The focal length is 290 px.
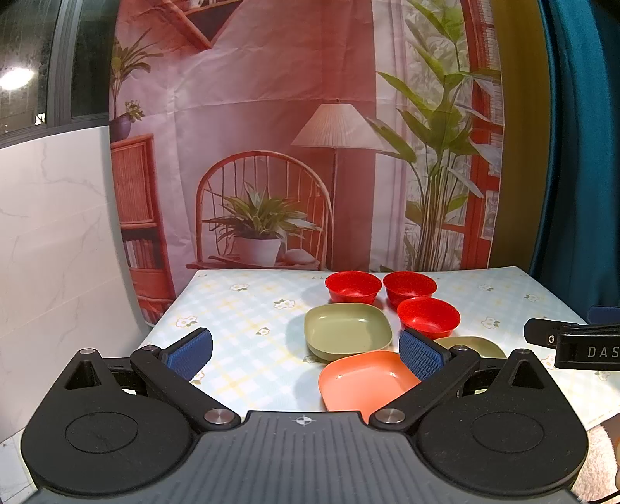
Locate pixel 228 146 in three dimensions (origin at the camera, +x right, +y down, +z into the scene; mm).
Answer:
(-207, -318, 736)

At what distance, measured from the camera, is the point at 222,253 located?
34.06 inches

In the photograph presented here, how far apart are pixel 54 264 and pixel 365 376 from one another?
3.376 feet

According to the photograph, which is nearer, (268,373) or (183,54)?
(268,373)

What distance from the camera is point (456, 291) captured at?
2.052ft

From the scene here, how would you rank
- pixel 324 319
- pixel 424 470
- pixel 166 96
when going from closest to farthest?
pixel 424 470 → pixel 324 319 → pixel 166 96

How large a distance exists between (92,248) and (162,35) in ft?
2.575

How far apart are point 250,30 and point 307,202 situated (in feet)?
1.738

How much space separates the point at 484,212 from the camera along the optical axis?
28.27 inches

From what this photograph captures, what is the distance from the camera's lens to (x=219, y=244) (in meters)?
0.854

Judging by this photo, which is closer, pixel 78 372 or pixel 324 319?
pixel 78 372

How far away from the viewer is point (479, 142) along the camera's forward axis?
2.120 ft

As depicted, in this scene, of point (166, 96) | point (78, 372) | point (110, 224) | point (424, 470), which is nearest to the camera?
point (424, 470)

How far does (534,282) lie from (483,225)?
0.236 m

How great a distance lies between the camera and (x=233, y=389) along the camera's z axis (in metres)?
0.378

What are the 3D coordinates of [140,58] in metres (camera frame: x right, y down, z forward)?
(-0.514, -0.641, 0.634)

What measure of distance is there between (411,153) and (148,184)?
782 millimetres

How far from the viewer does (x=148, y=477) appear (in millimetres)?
36

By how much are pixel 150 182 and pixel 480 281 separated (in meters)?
1.001

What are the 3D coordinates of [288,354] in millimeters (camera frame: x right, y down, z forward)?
(-25, 150, 454)

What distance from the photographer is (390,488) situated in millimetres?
38

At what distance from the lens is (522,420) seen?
0.046 metres

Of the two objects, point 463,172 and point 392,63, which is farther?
point 463,172
